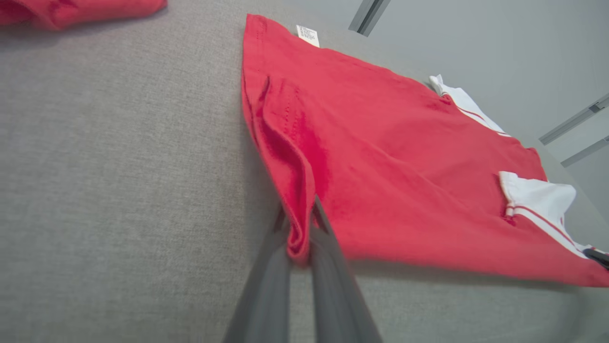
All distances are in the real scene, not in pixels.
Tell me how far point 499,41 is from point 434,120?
2.401 ft

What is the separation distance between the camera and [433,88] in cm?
33.6

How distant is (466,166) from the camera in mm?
241

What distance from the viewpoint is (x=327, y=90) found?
0.674 ft

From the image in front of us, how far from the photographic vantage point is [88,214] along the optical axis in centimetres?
10.0

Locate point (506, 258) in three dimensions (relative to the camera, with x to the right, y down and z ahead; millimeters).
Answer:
(161, 74, 179)

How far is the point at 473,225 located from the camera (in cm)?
18.9

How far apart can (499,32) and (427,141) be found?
757 millimetres

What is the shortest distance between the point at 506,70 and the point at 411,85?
2.570ft

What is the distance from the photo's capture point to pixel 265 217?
132 millimetres

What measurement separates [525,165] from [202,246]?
0.414 meters

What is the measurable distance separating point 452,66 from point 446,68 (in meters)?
0.021

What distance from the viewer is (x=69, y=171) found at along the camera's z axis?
4.11 inches

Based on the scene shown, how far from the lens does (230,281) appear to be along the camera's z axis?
0.112 m

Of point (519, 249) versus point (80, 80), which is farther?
point (519, 249)

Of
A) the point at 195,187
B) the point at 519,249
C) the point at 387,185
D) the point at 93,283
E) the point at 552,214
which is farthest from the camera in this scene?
the point at 552,214

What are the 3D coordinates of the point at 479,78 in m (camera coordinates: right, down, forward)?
(0.617, -0.302, 0.801)

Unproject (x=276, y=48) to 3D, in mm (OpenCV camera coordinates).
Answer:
(-24, -103, 207)

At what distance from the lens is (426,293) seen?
15.1cm

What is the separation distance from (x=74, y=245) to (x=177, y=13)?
19.5cm

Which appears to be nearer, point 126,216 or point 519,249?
point 126,216

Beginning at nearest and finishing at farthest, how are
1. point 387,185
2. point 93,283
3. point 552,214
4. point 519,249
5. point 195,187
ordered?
1. point 93,283
2. point 195,187
3. point 387,185
4. point 519,249
5. point 552,214

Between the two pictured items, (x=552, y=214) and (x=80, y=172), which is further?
(x=552, y=214)
